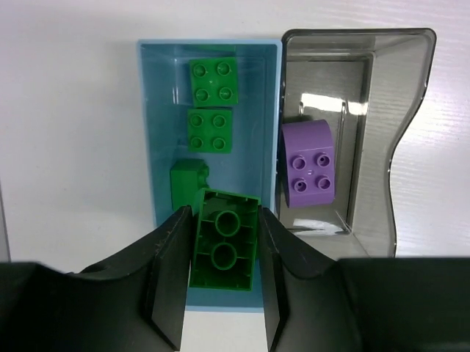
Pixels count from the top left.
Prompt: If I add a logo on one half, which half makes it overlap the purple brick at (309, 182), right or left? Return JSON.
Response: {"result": "right"}

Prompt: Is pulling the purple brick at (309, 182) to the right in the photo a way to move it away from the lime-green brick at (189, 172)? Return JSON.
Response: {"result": "yes"}

